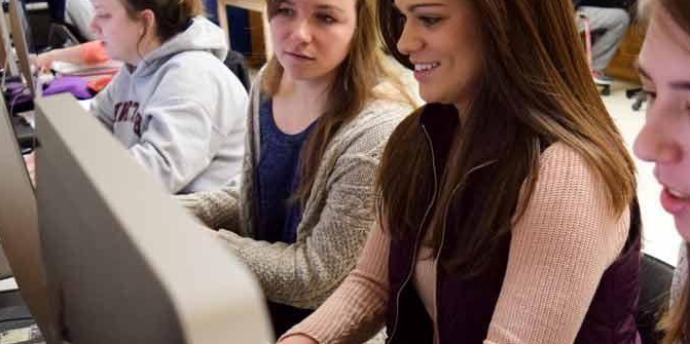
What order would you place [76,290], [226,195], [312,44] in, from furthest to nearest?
[226,195] → [312,44] → [76,290]

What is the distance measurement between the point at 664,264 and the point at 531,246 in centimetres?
34

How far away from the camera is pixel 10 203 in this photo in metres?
1.04

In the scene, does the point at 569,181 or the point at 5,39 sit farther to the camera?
the point at 5,39

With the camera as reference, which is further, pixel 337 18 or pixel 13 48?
pixel 13 48

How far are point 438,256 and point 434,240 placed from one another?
0.02 m

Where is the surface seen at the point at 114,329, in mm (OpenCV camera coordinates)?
(-108, 75, 467)

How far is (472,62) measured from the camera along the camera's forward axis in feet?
4.27

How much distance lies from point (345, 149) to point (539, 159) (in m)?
0.56

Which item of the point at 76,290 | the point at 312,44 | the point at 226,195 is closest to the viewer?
the point at 76,290

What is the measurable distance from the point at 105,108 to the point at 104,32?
0.25 metres

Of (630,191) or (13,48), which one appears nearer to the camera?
(630,191)

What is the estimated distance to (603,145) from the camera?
1228 millimetres

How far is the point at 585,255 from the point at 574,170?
0.35ft

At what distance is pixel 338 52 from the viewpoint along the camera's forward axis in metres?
1.78

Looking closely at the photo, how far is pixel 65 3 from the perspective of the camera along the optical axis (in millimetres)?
5349

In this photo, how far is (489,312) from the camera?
4.07 ft

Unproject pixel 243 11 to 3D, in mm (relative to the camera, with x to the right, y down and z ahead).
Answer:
(-889, -1415, 8677)

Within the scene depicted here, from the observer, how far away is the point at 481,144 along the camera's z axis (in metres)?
1.27

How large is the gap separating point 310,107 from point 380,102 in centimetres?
16

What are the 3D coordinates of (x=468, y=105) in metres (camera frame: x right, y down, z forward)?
(0.17, -0.09, 1.34)

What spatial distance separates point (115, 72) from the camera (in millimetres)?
3622

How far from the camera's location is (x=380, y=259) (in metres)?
1.45
